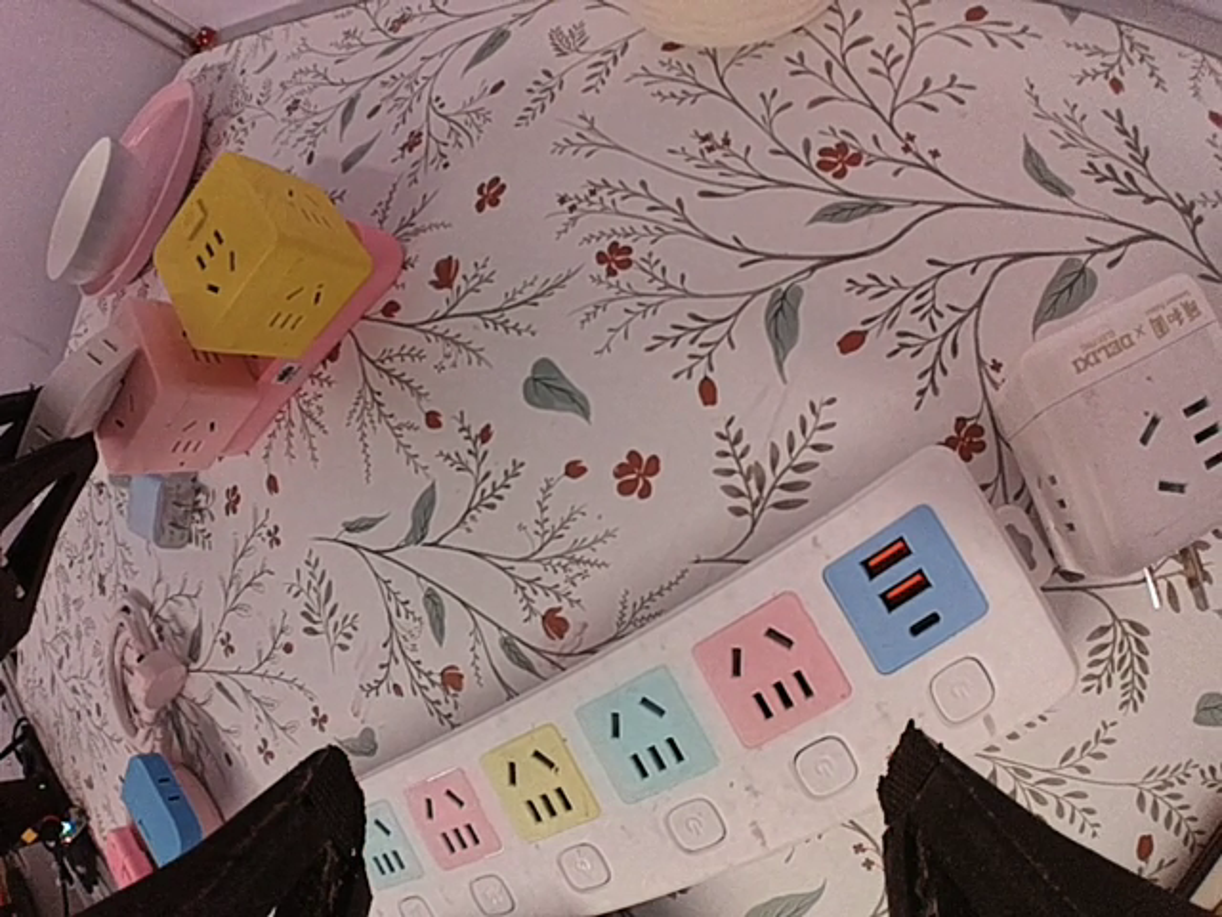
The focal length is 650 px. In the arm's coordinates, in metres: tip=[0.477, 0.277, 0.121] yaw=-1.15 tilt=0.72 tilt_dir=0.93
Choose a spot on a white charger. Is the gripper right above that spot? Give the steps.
White charger: pixel (1110, 409)
Spot straight below the gripper: (741, 692)
Error right in the picture: about 0.096 m
Error up in the picture: about 0.062 m
Picture right, in the arm's axes = (cos(yaw), sin(yaw)) = (cos(-1.15), sin(-1.15)) = (0.408, -0.913)
Picture up, in the arm's axes = (-sin(yaw), cos(yaw)) = (0.913, 0.408)
Move = error right * picture right + error up * picture up = 0.096 * (0.408, -0.913) + 0.062 * (0.913, 0.408) = (0.096, -0.062) m
Target = tip + move = (0.477, 0.277) + (0.096, -0.062) = (0.573, 0.215) m
Length of the move = sqrt(0.096^2 + (-0.062)^2) = 0.114 m
Lined up (within 0.02 m)? 0.114 >= 0.02, so no
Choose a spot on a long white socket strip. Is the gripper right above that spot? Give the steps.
Long white socket strip: pixel (770, 793)
Spot straight below the gripper: (741, 692)
Error right in the picture: about 0.008 m
Error up in the picture: about -0.029 m
Picture right, in the arm's axes = (cos(yaw), sin(yaw)) = (cos(-1.15), sin(-1.15)) = (0.408, -0.913)
Picture up, in the arm's axes = (-sin(yaw), cos(yaw)) = (0.913, 0.408)
Move = error right * picture right + error up * picture up = 0.008 * (0.408, -0.913) + (-0.029) * (0.913, 0.408) = (-0.023, -0.019) m
Target = tip + move = (0.477, 0.277) + (-0.023, -0.019) = (0.454, 0.258) m
Length of the move = sqrt((-0.023)^2 + (-0.019)^2) = 0.030 m
Lined up (within 0.02 m)? 0.030 >= 0.02, so no
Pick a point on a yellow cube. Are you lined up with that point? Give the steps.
Yellow cube: pixel (260, 262)
Spot straight below the gripper: (741, 692)
Error right in the picture: about -0.144 m
Error up in the picture: about 0.139 m
Picture right, in the arm's axes = (cos(yaw), sin(yaw)) = (cos(-1.15), sin(-1.15)) = (0.408, -0.913)
Picture up, in the arm's axes = (-sin(yaw), cos(yaw)) = (0.913, 0.408)
Move = error right * picture right + error up * picture up = -0.144 * (0.408, -0.913) + 0.139 * (0.913, 0.408) = (0.068, 0.188) m
Target = tip + move = (0.477, 0.277) + (0.068, 0.188) = (0.545, 0.465) m
Length of the move = sqrt(0.068^2 + 0.188^2) = 0.200 m
Lined up (within 0.02 m)? 0.200 >= 0.02, so no
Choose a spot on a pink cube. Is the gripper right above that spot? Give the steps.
Pink cube: pixel (184, 400)
Spot straight below the gripper: (741, 692)
Error right in the picture: about -0.212 m
Error up in the picture: about 0.102 m
Picture right, in the arm's axes = (cos(yaw), sin(yaw)) = (cos(-1.15), sin(-1.15)) = (0.408, -0.913)
Picture up, in the arm's axes = (-sin(yaw), cos(yaw)) = (0.913, 0.408)
Move = error right * picture right + error up * picture up = -0.212 * (0.408, -0.913) + 0.102 * (0.913, 0.408) = (0.007, 0.235) m
Target = tip + move = (0.477, 0.277) + (0.007, 0.235) = (0.484, 0.512) m
Length of the move = sqrt(0.007^2 + 0.235^2) = 0.235 m
Lined up (within 0.02 m)? 0.235 >= 0.02, so no
